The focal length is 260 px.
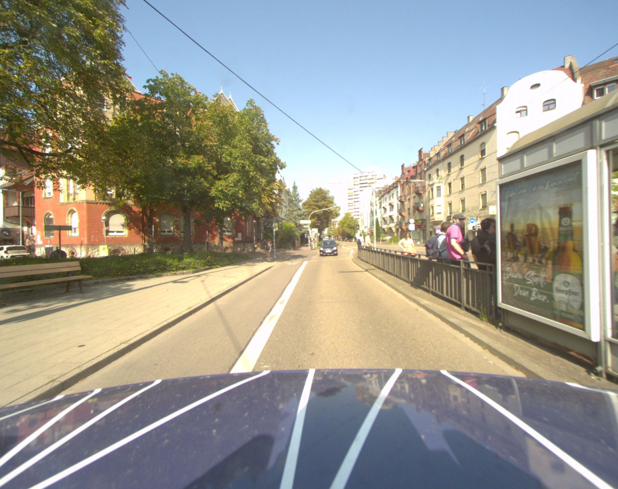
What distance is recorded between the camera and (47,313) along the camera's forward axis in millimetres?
5765

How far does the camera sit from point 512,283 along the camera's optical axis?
3.39 metres

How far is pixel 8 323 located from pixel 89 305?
141 cm

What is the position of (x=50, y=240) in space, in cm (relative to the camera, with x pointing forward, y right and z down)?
(2638, -2635, -41)

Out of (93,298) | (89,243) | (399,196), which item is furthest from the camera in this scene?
(399,196)

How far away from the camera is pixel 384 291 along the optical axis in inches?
317

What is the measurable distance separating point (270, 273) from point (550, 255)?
11399 mm

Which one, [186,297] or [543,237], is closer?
[543,237]

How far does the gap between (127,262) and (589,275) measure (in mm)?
13515

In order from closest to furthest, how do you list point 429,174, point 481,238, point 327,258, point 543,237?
1. point 543,237
2. point 481,238
3. point 327,258
4. point 429,174

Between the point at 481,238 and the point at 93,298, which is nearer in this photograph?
the point at 481,238

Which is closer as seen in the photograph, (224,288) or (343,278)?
(224,288)

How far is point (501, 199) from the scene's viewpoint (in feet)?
11.7

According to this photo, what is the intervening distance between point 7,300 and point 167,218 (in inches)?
937

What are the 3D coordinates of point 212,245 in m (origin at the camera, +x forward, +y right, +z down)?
(30.65, -11.55, 0.15)

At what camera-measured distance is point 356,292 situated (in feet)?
26.7

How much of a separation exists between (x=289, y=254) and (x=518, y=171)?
84.0 ft

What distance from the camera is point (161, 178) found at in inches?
499

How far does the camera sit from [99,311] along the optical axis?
19.7 ft

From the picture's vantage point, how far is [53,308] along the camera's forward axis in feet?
20.2

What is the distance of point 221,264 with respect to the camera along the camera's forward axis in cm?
1474

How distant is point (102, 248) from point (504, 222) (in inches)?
1075

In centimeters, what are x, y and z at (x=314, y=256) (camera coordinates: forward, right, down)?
(2467, 54, 113)
